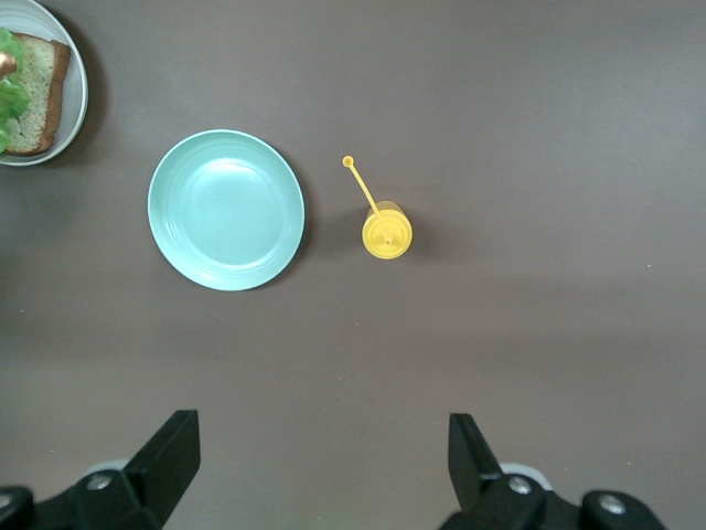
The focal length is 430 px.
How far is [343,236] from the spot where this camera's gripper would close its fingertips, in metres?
0.401

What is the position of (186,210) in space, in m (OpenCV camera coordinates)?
(-0.218, -0.073, 0.551)

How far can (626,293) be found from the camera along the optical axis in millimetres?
548

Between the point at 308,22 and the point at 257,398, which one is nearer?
the point at 308,22

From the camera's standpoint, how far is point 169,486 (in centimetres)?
12.6

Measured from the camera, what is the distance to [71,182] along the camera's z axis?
560 millimetres

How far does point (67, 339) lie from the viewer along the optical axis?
606 mm

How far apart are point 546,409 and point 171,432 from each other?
1.886 ft

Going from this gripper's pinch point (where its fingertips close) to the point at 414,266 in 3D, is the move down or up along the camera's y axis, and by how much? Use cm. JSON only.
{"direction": "up", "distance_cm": 6.0}

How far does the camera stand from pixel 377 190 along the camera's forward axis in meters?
0.538

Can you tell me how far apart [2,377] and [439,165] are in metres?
0.693

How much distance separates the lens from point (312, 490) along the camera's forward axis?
0.633 m

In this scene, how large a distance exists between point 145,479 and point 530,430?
591 millimetres

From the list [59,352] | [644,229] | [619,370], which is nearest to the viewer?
[644,229]

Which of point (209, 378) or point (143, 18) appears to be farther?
point (209, 378)

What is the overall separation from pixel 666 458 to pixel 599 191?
391 mm

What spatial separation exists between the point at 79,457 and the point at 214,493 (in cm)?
21.2

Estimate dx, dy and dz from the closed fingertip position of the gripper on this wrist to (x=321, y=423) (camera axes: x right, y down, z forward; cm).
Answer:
(-3.8, 16.4, 44.6)

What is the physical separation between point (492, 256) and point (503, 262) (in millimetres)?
16

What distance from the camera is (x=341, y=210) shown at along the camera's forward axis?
54.7 cm

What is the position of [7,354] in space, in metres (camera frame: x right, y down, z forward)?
(-0.507, 0.128, 0.616)

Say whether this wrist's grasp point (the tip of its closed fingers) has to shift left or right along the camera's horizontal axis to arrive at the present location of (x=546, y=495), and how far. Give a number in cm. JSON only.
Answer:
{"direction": "right", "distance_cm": 5.7}

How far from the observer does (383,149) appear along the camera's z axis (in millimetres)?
528

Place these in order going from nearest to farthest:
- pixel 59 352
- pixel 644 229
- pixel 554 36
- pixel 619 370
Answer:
pixel 554 36 < pixel 644 229 < pixel 619 370 < pixel 59 352

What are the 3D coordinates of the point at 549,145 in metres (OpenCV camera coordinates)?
(0.236, -0.148, 0.517)

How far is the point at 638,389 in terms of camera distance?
0.573 m

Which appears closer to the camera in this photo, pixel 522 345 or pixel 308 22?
pixel 308 22
